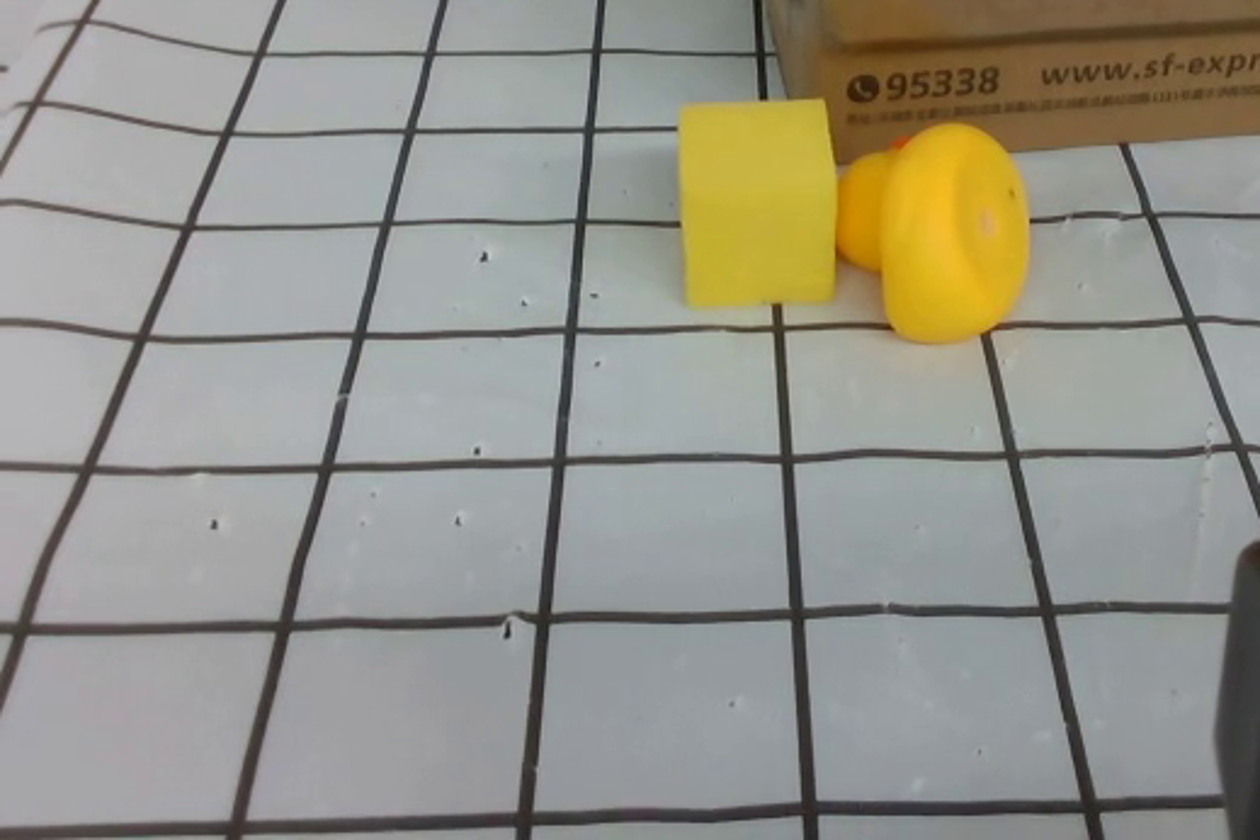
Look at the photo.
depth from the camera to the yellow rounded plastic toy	0.32 metres
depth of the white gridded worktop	0.32 metres
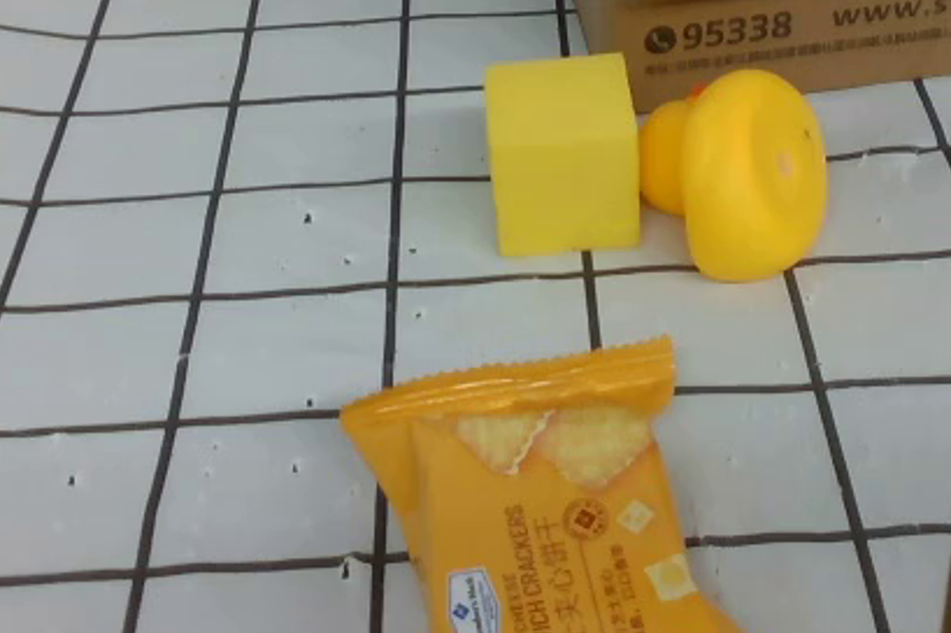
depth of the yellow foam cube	0.33 metres
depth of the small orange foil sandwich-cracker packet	0.25 metres
